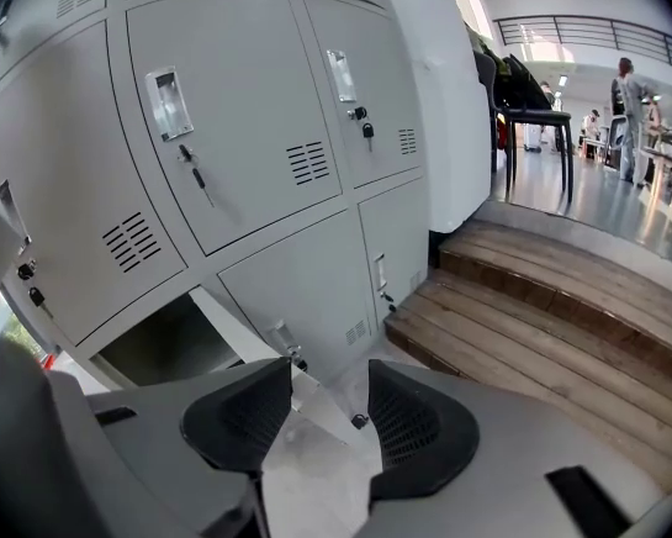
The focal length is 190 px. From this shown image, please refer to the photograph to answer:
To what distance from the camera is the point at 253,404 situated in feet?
0.21

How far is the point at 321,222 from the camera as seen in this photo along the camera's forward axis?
0.35 m

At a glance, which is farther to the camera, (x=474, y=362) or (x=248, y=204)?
(x=474, y=362)

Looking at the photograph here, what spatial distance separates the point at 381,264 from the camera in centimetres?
49.9

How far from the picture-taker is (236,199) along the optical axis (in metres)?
0.25

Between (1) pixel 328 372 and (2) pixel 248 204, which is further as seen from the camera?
(1) pixel 328 372

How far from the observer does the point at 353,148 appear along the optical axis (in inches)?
12.95

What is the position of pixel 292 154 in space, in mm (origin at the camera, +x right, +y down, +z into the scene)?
(-70, -185, 270)

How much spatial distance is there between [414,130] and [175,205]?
555 mm

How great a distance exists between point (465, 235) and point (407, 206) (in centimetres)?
38.9

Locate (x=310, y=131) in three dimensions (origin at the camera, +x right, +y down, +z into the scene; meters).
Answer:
(-0.043, -0.231, 0.269)

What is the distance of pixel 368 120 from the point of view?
32.0 centimetres

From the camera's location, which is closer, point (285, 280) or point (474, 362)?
point (285, 280)

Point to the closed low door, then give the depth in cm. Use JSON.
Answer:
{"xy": [313, 284], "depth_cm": 38.7}

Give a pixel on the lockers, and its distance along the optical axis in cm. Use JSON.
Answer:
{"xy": [226, 122], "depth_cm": 19.6}

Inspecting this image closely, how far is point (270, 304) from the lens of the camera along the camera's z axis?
34.1 cm

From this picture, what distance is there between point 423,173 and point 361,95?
29.5cm

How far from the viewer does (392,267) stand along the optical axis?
537mm

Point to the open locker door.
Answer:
(241, 331)

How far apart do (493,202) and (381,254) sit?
0.70 metres
